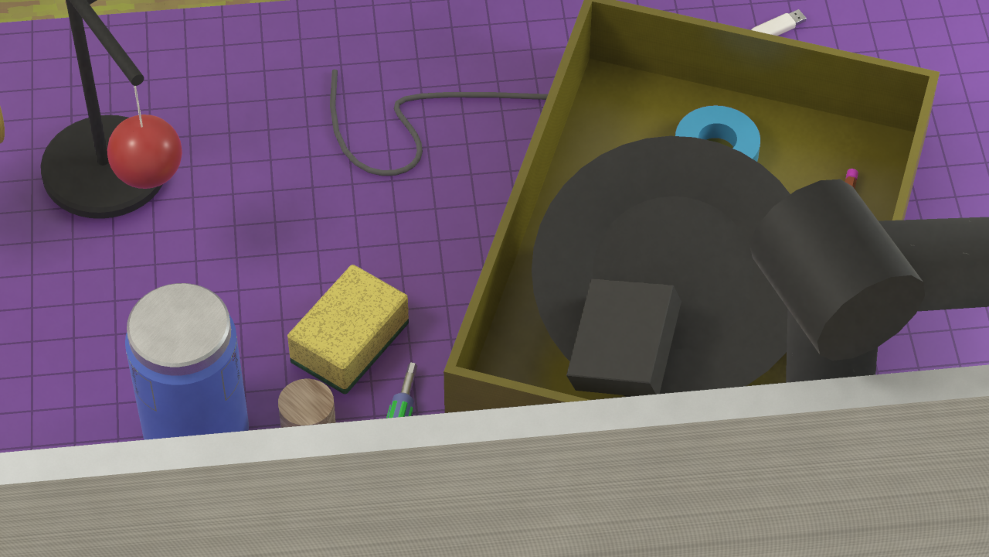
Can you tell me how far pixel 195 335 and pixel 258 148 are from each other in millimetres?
328

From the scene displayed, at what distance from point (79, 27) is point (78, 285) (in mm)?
215

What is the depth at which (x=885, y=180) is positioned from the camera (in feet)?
6.82

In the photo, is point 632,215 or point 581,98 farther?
point 581,98

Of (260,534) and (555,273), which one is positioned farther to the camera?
(555,273)

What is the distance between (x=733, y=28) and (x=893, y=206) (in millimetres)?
198

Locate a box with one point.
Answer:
(624,338)

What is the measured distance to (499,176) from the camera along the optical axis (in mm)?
2084

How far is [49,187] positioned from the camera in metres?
2.06

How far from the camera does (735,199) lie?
1.95 metres

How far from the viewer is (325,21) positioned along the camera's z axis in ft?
7.17

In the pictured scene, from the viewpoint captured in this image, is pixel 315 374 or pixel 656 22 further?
pixel 656 22

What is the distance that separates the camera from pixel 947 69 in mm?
2156

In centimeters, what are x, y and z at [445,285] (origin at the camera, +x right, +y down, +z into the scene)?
(-3.9, 0.6, 201.8)

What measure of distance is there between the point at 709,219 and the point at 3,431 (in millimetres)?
569

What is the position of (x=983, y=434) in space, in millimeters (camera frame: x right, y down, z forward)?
(270, 86, 1386)

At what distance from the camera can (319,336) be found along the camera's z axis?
194.2 cm

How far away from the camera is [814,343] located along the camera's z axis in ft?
4.41
